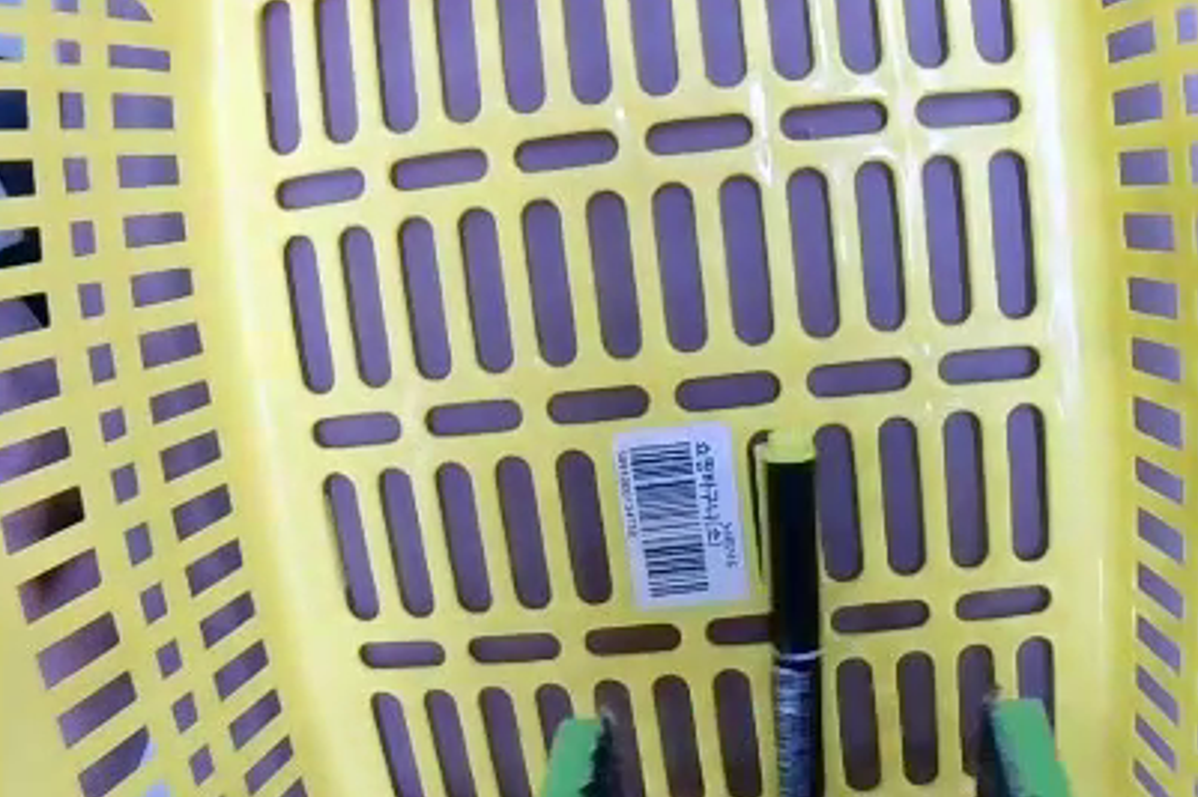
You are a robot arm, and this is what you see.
The white barcode sticker at column 682, row 520 and the thin black pen at column 796, row 667 are 39mm apart.
Judging from the image, the white barcode sticker is about 39mm long.
The width across the white barcode sticker works out to 25mm.
Relative to the camera, the thin black pen sits at a depth of 222mm.
Along the camera's viewing axis, the white barcode sticker is 229mm out.
